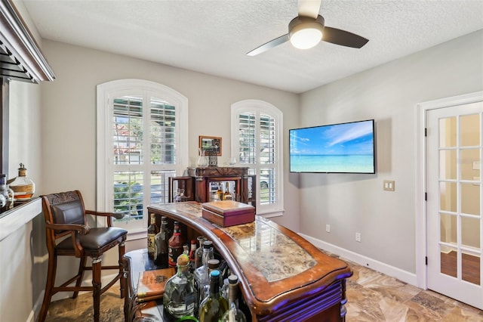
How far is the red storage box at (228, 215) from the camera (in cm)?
120.9
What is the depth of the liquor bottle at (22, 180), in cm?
150.4
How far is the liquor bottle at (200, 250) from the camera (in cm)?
120.2
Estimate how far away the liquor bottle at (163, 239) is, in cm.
155.0
